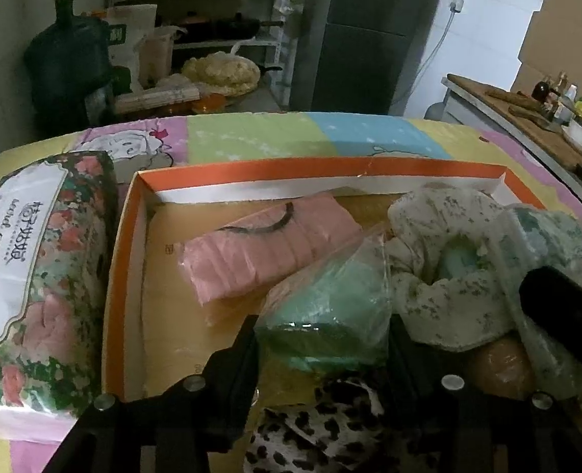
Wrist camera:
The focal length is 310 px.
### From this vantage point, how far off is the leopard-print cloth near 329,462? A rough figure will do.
~8 cm.

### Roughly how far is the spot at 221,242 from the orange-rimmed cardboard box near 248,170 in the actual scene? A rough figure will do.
~5 cm.

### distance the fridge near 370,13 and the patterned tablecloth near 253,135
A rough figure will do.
~168 cm.

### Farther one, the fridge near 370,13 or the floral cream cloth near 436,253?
The fridge.

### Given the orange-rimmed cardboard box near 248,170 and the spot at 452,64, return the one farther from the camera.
The spot at 452,64.

